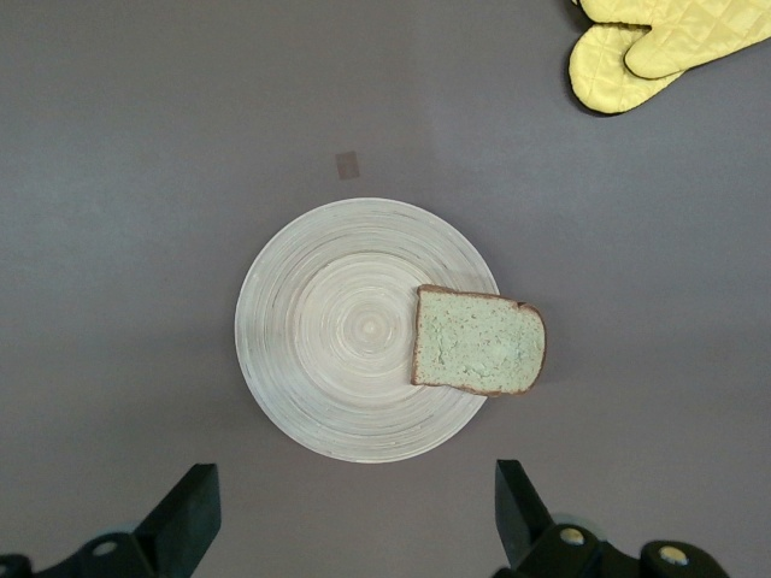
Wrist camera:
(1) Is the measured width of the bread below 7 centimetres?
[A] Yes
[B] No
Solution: [B]
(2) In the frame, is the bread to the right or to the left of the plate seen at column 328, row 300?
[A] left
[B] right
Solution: [B]
